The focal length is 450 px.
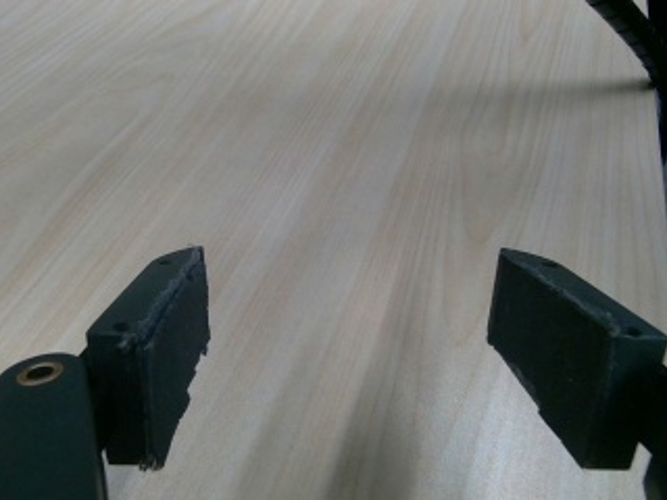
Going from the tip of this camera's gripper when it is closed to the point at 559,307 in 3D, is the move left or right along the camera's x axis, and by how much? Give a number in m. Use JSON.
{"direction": "right", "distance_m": 0.036}

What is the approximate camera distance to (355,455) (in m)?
0.128

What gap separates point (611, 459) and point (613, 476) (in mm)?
65

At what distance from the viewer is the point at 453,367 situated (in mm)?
145

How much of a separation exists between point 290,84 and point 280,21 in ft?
0.200

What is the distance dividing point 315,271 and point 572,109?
6.21 inches

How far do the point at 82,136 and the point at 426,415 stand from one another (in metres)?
0.183

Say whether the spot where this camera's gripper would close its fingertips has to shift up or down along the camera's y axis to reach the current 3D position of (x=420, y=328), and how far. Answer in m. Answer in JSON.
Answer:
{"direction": "down", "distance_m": 0.018}

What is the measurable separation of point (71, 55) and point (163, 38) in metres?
0.049

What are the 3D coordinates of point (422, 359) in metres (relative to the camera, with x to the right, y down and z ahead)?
(0.028, 0.035, 0.146)

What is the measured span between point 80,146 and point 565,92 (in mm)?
235

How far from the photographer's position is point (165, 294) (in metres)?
0.079

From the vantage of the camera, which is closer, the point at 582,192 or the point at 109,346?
the point at 109,346

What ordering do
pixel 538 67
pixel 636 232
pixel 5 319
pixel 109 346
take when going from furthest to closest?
pixel 538 67, pixel 636 232, pixel 5 319, pixel 109 346

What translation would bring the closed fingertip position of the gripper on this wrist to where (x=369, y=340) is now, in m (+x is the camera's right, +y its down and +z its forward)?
(0.008, 0.022, 0.035)

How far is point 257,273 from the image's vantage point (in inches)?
6.33

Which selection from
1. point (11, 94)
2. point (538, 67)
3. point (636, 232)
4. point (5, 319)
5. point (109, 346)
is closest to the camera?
point (109, 346)

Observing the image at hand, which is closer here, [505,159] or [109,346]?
[109,346]

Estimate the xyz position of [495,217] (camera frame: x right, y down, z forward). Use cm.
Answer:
(6.4, -1.3, 18.2)

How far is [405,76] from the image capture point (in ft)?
0.771

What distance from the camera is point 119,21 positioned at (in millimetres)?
254

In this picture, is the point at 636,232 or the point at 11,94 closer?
the point at 636,232

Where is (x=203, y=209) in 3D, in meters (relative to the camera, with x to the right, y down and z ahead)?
(-0.052, -0.016, 0.176)

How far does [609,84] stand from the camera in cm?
23.9

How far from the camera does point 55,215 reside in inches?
6.72

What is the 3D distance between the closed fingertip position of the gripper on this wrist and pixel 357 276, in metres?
0.049

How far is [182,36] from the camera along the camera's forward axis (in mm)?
247
